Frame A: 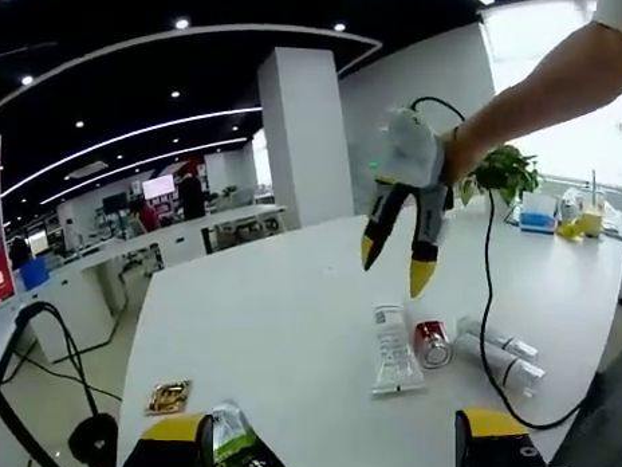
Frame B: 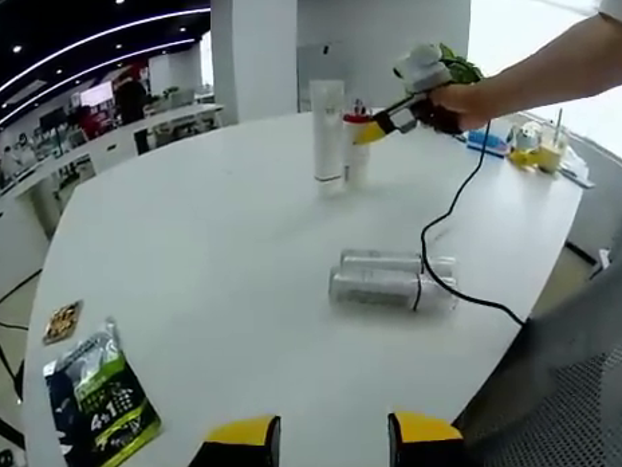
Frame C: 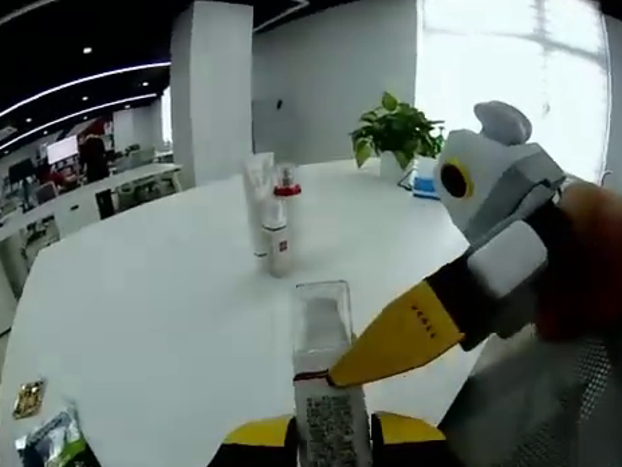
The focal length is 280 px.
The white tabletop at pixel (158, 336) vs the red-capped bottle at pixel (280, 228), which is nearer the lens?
The white tabletop.

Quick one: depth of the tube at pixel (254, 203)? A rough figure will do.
About 41 cm.

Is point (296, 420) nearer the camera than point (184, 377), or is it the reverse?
Point (296, 420), by the look of it.

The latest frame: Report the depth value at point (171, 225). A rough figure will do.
About 70 cm from the camera.

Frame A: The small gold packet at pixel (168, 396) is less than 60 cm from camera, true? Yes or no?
yes

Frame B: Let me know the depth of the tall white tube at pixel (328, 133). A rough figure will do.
About 40 cm.

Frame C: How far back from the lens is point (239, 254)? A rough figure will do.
It's roughly 52 cm from the lens.

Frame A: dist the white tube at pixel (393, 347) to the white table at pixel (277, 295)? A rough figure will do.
roughly 31 cm

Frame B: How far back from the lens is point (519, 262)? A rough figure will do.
31 cm from the camera.

